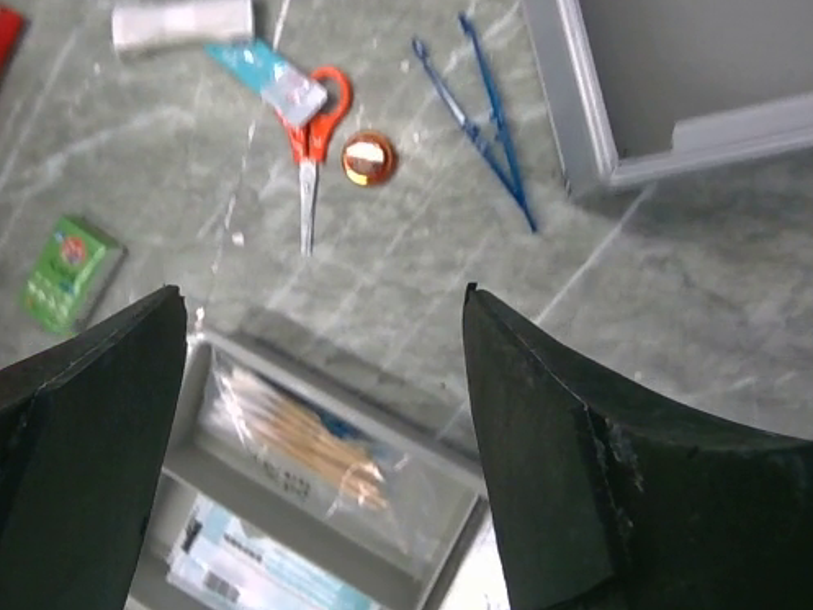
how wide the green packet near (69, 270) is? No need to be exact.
It's about 40 mm across.
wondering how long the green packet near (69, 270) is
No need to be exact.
About 60 mm.
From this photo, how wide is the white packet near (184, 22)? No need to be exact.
I'd estimate 24 mm.
